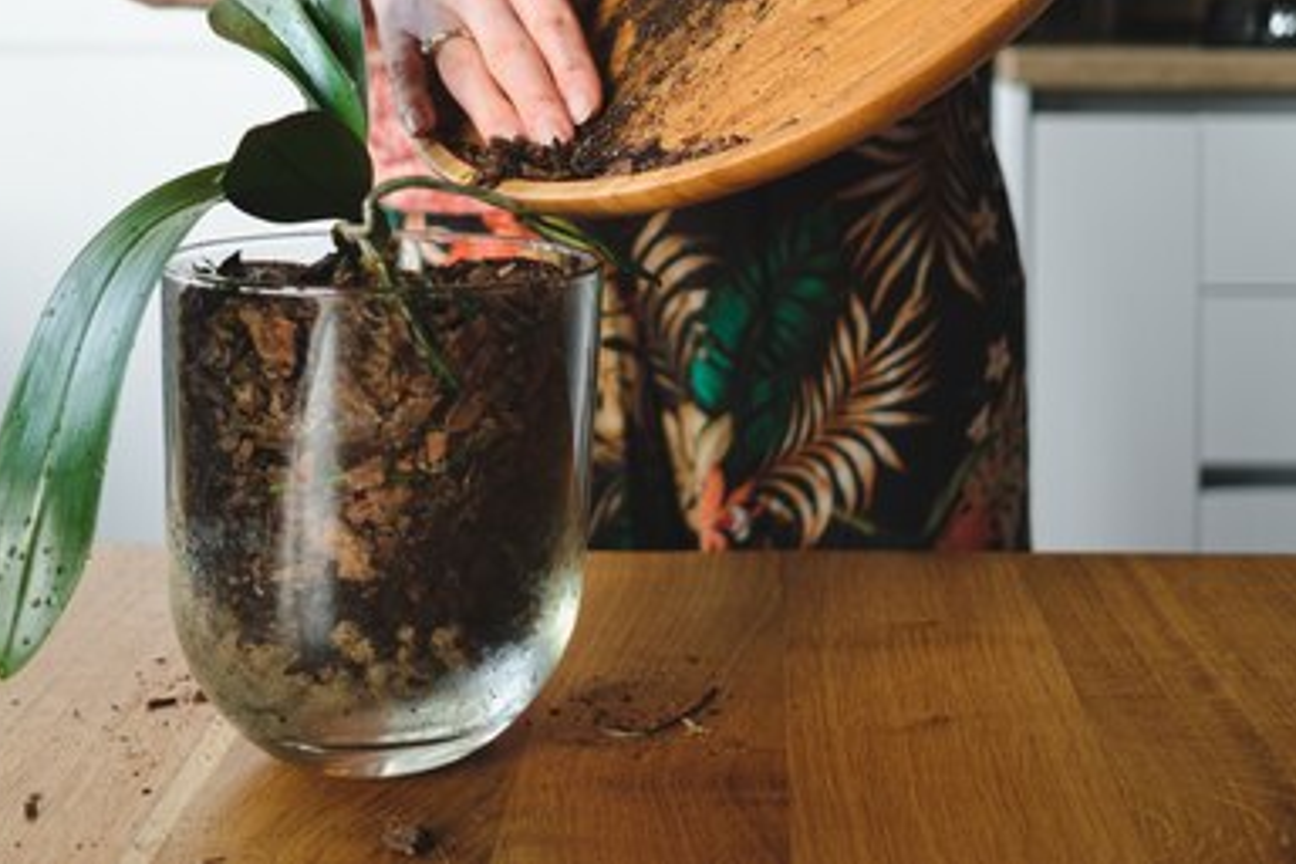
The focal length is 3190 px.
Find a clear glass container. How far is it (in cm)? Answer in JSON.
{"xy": [379, 487], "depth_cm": 108.9}
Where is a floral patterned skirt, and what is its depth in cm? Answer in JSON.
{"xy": [825, 356], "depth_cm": 173.2}
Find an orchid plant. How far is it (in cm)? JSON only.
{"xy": [136, 258], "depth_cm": 111.5}
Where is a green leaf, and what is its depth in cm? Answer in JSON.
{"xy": [72, 423], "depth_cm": 109.6}
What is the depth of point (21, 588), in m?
1.082
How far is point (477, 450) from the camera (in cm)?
109.8
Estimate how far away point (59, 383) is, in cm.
110.1
